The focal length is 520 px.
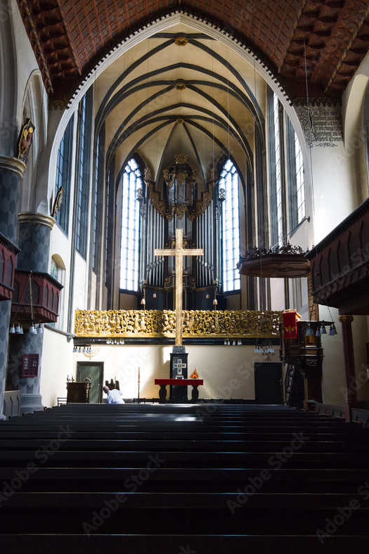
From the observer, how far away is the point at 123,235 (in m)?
25.5

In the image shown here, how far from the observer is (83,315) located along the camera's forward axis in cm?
1776

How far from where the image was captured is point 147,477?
3158 millimetres

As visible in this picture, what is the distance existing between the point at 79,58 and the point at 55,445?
483 inches

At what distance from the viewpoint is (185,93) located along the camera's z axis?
934 inches

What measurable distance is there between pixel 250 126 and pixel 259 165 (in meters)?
2.32

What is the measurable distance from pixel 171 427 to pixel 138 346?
1296 centimetres

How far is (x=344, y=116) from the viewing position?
13.9 metres

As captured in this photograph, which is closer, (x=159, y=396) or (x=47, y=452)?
(x=47, y=452)

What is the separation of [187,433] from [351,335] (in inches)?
256

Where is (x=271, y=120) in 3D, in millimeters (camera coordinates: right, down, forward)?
(3254, -5840, 19496)

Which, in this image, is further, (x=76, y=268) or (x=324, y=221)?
(x=76, y=268)

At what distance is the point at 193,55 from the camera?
67.6 feet

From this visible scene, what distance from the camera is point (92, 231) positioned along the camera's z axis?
2059cm

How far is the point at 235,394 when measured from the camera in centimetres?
1755

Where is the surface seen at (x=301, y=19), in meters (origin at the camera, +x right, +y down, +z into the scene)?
(2.75, -6.04, 12.19)

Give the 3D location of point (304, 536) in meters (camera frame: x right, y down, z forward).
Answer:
(0.53, 1.15, 2.36)

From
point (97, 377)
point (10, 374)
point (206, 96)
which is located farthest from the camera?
point (206, 96)

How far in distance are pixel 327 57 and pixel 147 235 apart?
14711mm

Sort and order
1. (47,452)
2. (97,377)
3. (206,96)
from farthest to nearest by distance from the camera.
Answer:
(206,96) → (97,377) → (47,452)

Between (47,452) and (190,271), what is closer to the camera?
(47,452)

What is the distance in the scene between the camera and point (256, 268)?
13.9 meters

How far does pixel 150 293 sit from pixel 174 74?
10.3 m
